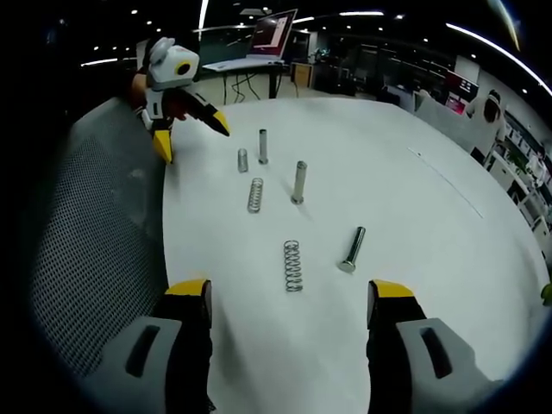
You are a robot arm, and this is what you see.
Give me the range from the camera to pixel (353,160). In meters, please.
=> 0.328 meters
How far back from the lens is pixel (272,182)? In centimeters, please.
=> 26.8 centimeters
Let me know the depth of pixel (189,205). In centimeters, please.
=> 22.8 centimeters
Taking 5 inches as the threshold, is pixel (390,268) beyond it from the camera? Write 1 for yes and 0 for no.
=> 1
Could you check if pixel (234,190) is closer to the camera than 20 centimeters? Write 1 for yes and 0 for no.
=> 0
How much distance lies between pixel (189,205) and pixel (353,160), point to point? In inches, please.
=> 11.6 inches
